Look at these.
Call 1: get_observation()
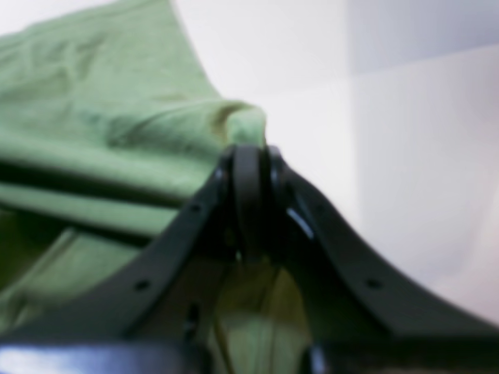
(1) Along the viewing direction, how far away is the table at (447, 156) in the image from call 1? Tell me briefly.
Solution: Looks like 19.9 cm.
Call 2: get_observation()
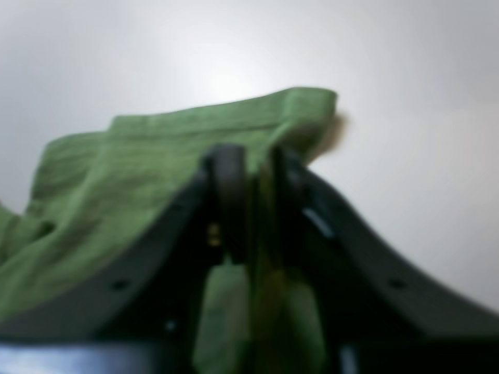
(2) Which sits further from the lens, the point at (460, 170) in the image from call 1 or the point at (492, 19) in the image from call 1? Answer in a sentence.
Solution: That would be the point at (492, 19) in the image from call 1.
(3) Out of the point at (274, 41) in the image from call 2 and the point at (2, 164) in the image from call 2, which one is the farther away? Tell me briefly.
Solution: Probably the point at (2, 164) in the image from call 2.
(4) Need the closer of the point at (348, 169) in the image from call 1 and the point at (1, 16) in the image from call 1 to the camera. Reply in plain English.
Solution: The point at (348, 169) in the image from call 1, I think.
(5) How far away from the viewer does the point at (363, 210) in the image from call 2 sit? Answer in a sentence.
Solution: It's 9.3 cm away.
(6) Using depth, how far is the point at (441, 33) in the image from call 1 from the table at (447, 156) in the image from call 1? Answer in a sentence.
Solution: That's roughly 12.6 cm.
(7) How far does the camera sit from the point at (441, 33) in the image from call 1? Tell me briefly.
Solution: About 24.4 cm.
